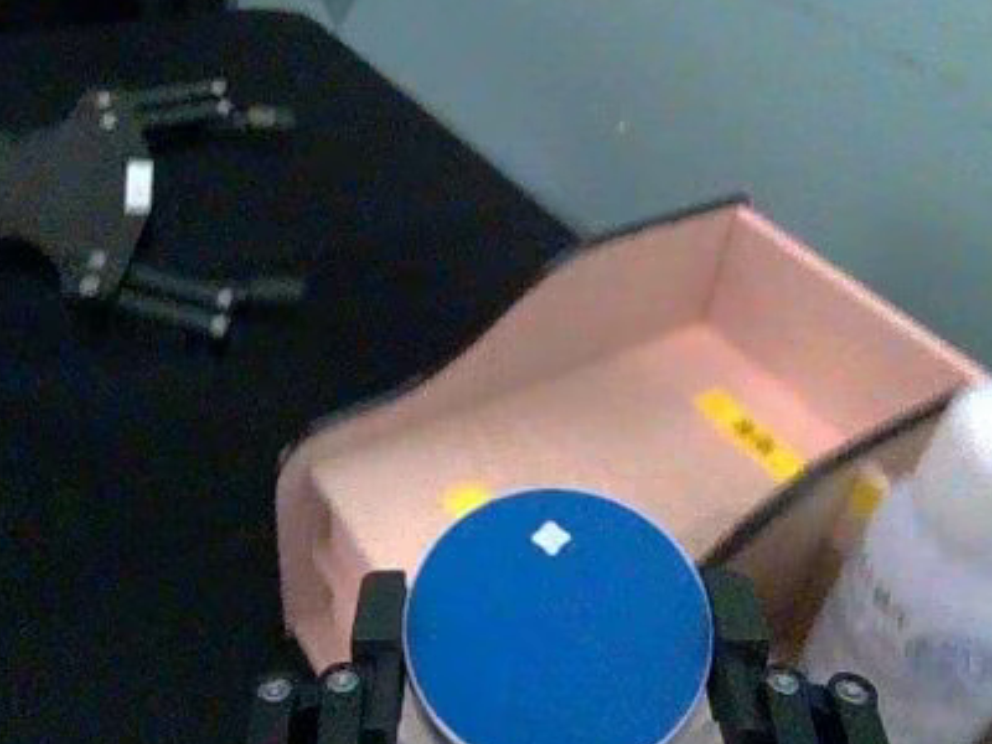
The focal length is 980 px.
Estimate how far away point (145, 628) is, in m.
0.349
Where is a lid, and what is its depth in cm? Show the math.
Pixel: (556, 611)
Endpoints: (405, 633), (710, 633)
Size in the image = 710 − 405 = 305 px
True size ≈ 4.6 cm
Distance from the camera = focal length × true size ÷ size in the image = 980 × 4.6 ÷ 305 = 14.8 cm
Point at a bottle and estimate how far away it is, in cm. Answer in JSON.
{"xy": [948, 603], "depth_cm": 20.2}
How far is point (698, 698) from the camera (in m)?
0.143
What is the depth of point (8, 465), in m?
0.401
